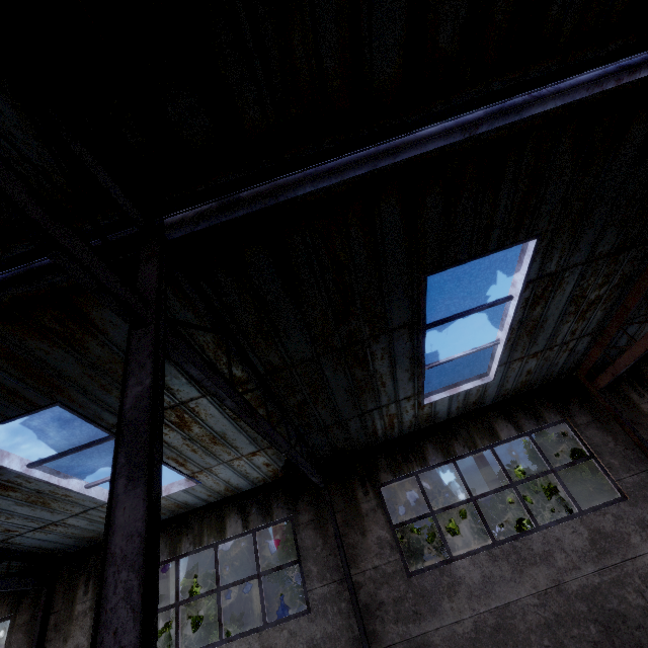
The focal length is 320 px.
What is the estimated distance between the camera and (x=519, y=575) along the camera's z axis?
729cm

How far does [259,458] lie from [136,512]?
683 cm

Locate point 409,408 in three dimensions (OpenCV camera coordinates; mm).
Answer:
(2212, 2185, 8375)

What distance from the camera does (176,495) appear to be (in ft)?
27.9

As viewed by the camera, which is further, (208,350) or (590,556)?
(590,556)

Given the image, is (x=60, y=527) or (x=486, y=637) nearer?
(x=486, y=637)

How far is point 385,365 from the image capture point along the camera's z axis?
666cm

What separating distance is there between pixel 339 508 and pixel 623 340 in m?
8.91

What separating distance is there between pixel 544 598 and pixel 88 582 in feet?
37.4

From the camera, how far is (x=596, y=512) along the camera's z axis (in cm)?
766

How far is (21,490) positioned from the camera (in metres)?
6.54

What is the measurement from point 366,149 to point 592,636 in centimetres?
1010

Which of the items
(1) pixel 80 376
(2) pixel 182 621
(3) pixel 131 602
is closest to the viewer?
(3) pixel 131 602

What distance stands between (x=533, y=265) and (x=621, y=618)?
24.7ft

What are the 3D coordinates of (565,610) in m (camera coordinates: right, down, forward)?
(5.11, 6.05, 6.86)

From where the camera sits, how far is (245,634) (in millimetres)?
7664

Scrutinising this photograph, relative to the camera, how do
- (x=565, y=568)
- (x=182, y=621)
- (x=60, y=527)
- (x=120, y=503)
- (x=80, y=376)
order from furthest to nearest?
(x=182, y=621) > (x=60, y=527) > (x=565, y=568) > (x=80, y=376) > (x=120, y=503)

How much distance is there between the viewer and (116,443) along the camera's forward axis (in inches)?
81.0

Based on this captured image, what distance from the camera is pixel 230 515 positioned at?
9133 mm

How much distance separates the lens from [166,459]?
710 centimetres

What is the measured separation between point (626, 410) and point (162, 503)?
1272 centimetres

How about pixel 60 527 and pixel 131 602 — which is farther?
pixel 60 527

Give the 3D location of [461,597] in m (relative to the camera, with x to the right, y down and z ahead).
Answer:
(3.08, 6.14, 7.27)
